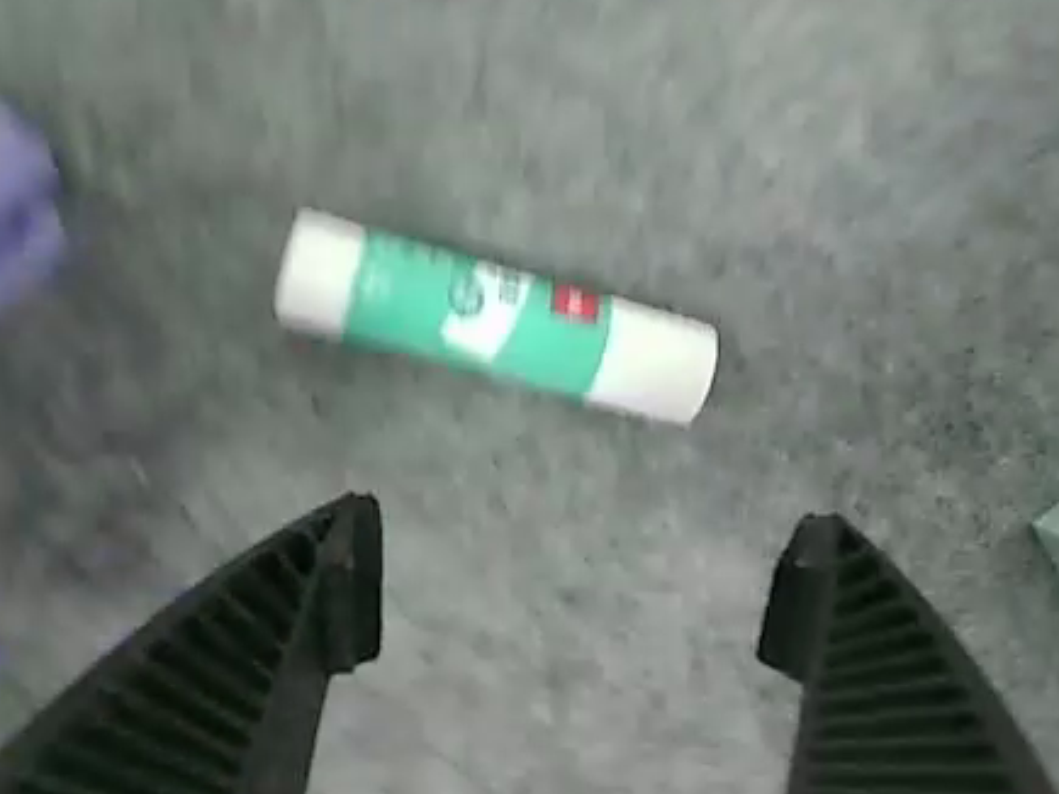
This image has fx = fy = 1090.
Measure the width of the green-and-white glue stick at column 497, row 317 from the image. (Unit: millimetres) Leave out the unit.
21
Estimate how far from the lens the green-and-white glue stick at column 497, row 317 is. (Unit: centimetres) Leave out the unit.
21.0
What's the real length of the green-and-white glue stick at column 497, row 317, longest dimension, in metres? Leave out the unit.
0.087
